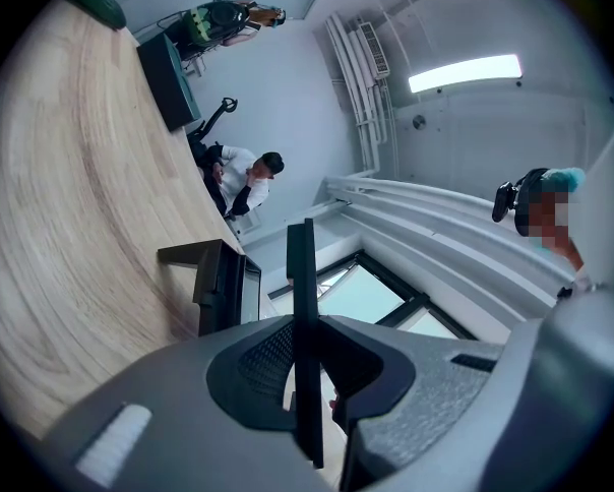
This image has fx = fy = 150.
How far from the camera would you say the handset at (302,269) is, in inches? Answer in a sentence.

The handset at (302,269) lies at roughly 4.4 in from the camera.

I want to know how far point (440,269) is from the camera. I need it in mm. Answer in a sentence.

Along the camera's viewing axis, point (440,269) is 947 mm out.

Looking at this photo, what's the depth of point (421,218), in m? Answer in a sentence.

Point (421,218) sits 1.067 m from the camera.

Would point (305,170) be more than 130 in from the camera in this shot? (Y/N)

N

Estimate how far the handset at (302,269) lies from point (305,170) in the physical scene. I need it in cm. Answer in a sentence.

A string stretched from point (305,170) to the handset at (302,269) would measure 247.7 cm.

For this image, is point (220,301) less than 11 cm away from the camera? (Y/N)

N

